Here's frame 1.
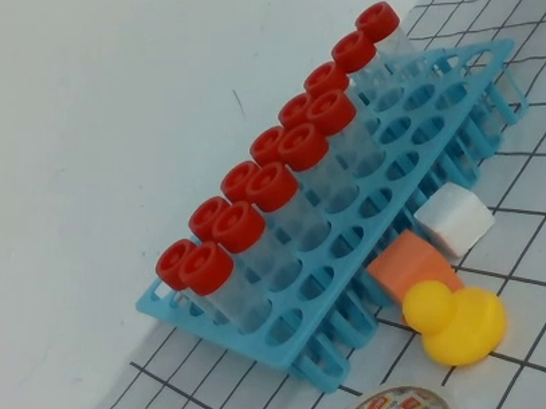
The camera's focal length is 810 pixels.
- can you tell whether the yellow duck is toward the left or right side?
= right
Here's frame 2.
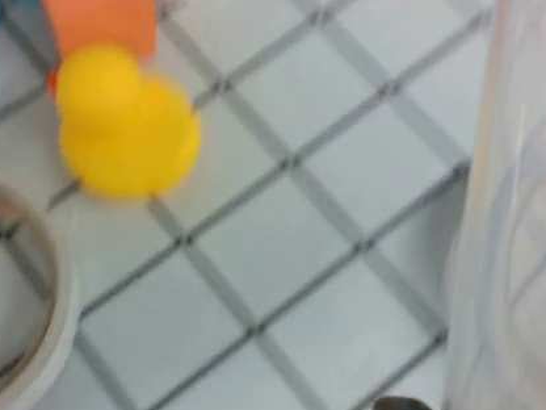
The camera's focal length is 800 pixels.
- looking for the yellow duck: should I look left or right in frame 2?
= left
